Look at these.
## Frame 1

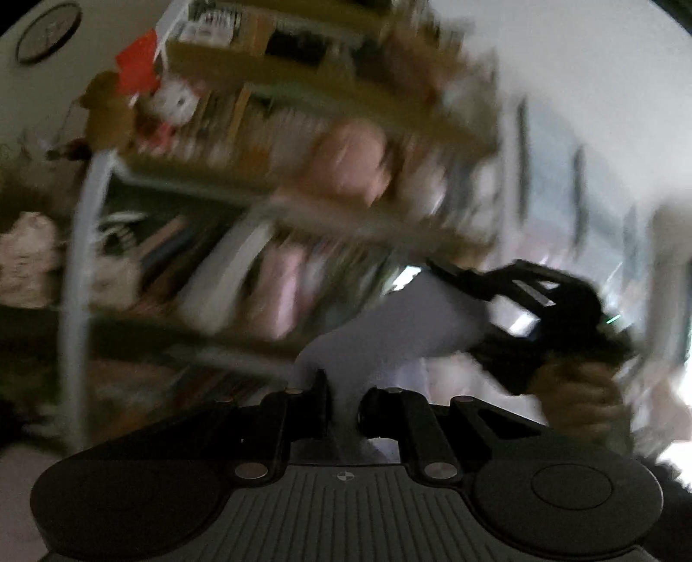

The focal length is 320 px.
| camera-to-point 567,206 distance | 1786 millimeters |
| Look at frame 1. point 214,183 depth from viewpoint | 547 millimeters |
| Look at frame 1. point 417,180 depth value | 652 millimeters |
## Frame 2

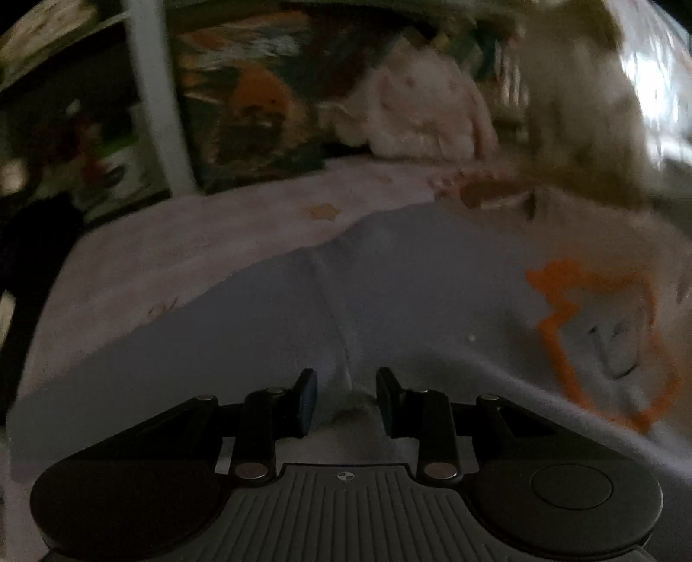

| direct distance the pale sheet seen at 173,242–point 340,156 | 271 millimeters |
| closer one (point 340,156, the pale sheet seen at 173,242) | The pale sheet seen at 173,242 |
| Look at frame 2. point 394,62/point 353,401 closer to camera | Point 353,401 |
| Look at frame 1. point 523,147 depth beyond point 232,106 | 1042 millimeters |
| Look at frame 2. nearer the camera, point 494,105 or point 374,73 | Point 374,73 |
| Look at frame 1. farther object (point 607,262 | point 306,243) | Point 607,262 |
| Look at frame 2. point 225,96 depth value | 326 millimeters |
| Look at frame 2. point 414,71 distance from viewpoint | 355 millimeters |
